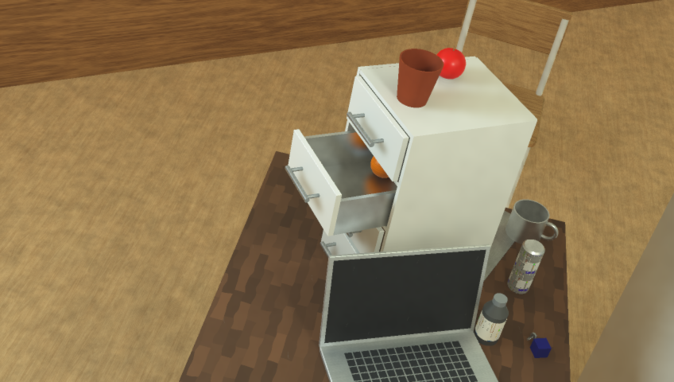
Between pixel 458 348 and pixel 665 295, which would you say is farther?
pixel 665 295

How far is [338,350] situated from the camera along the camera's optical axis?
73.89 inches

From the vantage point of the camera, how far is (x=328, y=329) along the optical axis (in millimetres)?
1862

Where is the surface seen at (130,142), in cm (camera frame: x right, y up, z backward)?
(-89.3, 21.2, -387.6)

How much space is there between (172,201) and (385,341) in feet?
6.19

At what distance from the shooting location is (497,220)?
1.96 meters

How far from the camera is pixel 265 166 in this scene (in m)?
3.90

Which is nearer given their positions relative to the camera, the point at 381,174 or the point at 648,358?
the point at 381,174

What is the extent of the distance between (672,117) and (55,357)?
345.4cm

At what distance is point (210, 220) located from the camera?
3.56m

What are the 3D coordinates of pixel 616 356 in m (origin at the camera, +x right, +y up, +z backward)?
(0.752, -0.444, -2.409)

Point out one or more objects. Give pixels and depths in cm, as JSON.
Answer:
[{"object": "mug", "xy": [528, 222], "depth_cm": 222.1}, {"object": "block", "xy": [540, 348], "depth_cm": 195.3}]

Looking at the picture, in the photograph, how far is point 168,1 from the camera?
4176 millimetres

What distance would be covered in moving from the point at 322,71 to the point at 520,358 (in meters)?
2.85

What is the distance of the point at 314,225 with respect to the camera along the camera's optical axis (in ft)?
7.20

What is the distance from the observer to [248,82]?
173.28 inches

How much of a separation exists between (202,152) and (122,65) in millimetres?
713
